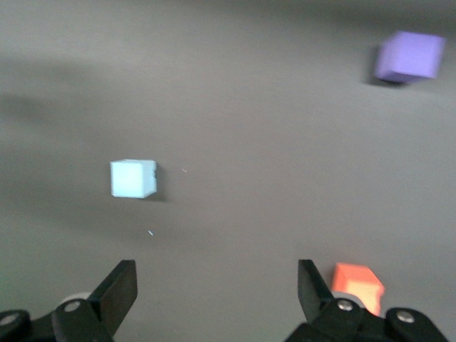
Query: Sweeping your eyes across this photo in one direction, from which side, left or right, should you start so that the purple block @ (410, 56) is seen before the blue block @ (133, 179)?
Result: Right.
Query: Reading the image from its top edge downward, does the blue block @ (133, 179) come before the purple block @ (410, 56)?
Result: No.
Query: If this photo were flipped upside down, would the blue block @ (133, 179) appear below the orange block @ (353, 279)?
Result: Yes.
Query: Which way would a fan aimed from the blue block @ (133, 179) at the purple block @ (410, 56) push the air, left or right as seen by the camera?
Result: Right.
